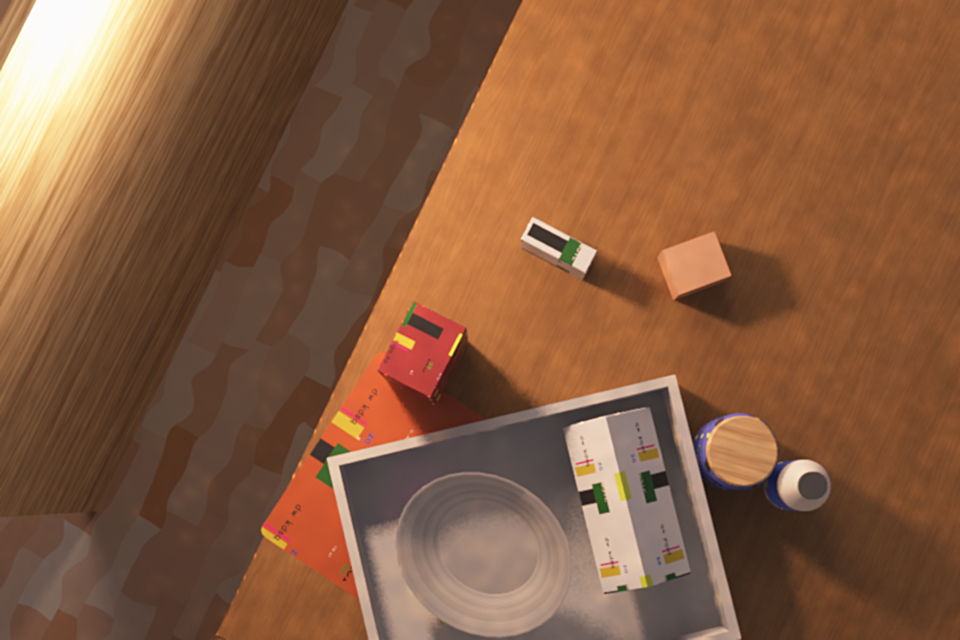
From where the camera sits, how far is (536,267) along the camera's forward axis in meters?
2.067

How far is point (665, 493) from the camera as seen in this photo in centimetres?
198.0

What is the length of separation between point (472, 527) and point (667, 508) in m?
0.220

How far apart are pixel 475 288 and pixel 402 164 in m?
0.801

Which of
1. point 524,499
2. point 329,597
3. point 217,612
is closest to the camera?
point 524,499

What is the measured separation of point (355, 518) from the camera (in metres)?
2.033

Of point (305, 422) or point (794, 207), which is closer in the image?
point (794, 207)

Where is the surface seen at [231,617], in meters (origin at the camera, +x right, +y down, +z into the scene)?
(-0.285, 0.341, 2.031)

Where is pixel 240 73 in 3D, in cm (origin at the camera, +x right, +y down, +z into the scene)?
(-32.2, -33.2, 238.1)

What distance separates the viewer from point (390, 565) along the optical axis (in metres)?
2.033

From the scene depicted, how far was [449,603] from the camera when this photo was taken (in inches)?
78.02

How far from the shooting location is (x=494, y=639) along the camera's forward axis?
2.024 m

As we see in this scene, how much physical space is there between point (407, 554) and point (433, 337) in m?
0.258

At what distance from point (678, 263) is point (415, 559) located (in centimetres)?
44.6

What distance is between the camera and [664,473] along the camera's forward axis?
6.517 feet

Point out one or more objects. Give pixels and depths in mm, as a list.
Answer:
- box (626, 501): 1939 mm

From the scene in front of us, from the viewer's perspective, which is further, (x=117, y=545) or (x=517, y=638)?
(x=117, y=545)

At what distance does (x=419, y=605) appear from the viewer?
2.028m
